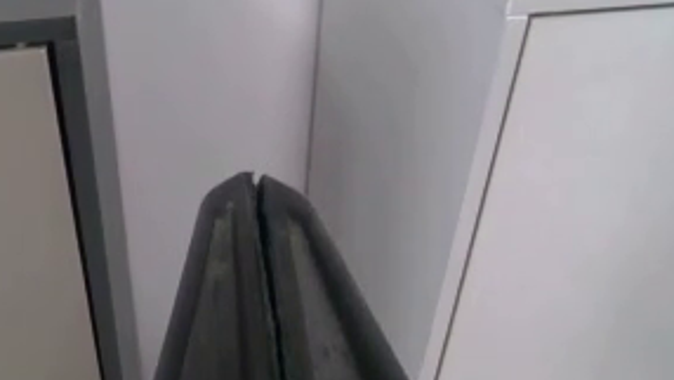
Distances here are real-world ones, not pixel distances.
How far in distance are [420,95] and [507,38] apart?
8.1 centimetres

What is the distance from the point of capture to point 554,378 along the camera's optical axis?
46.2 cm

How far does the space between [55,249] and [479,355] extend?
0.779ft

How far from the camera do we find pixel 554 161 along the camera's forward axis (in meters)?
0.36

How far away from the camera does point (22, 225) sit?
0.31 meters

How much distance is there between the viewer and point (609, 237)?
15.79 inches

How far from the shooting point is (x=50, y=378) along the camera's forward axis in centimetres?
36.8

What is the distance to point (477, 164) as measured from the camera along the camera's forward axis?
1.150 ft

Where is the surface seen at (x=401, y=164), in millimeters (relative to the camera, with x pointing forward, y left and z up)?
(426, -32, 13)

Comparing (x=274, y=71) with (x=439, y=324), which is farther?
(x=274, y=71)

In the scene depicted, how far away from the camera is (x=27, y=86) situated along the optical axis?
10.87 inches

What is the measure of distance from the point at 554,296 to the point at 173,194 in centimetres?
33.4

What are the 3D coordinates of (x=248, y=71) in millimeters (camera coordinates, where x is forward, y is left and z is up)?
(585, 69, 89)

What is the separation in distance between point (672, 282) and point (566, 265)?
2.62 inches

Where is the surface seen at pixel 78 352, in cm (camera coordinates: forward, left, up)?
(36.2, 12.8, -8.1)

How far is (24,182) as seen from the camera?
0.979 ft

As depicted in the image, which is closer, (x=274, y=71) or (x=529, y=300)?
(x=529, y=300)

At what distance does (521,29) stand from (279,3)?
0.890ft

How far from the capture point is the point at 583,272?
1.352ft

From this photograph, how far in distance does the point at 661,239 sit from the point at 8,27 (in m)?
0.32
